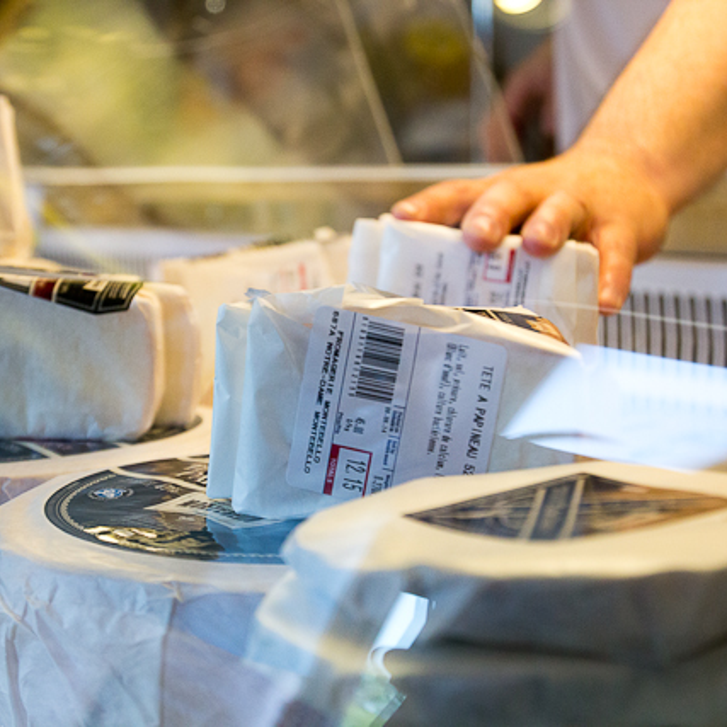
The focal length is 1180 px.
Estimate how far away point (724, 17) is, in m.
0.62
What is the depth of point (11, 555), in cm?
42.5
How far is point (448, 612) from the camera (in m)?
0.30
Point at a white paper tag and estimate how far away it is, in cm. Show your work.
Position in the image: (392, 406)
Edge pixels: (295, 428), (503, 380)
Size in the image = √((503 - 295)² + (428 - 380)²) = 213 px
Actual size ≈ 7.5 cm
Distance = focal length · actual size / size in the image = 1180 · 7.5 / 213 = 41.5 cm
